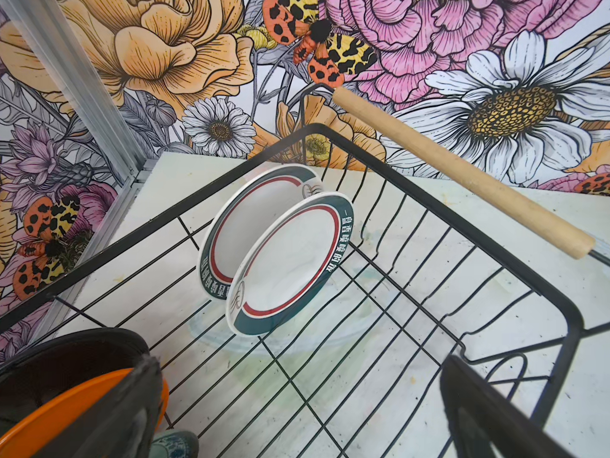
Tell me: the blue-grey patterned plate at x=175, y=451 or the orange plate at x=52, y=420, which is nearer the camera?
orange plate
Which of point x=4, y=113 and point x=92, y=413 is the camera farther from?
point x=4, y=113
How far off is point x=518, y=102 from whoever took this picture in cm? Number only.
38.7
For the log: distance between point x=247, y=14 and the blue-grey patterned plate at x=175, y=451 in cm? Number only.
44.5
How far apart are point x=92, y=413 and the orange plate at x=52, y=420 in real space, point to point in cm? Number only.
20.1
